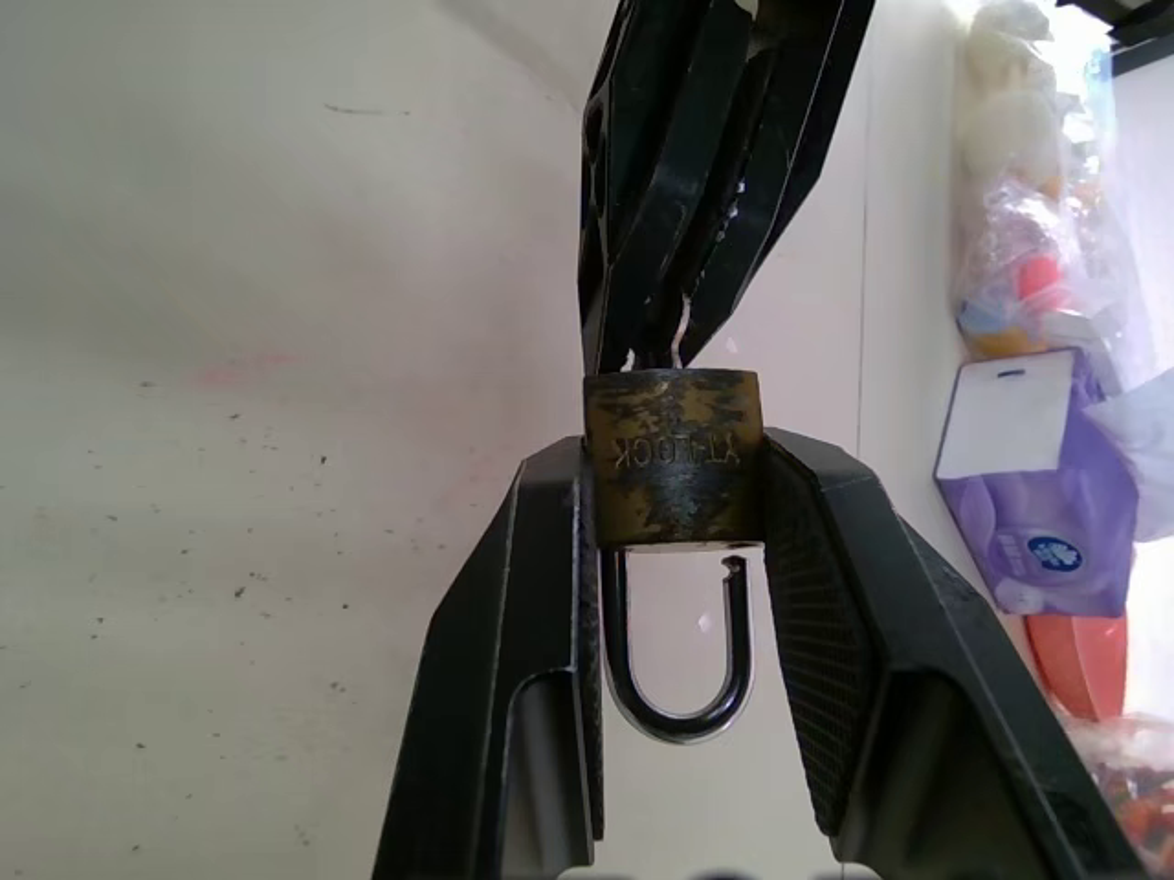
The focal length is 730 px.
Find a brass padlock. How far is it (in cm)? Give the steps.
Location: (674, 435)
Opposite edges: (672, 371), (675, 543)
Size in the image = √((675 - 672)² + (543 - 371)²) = 172 px
Physical size ≈ 2.2 cm
Distance from the camera = focal length · physical size / size in the image = 730 · 2.2 / 172 = 9.3 cm
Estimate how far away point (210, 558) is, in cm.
12.4
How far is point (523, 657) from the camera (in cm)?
6.2
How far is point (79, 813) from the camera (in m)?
0.106
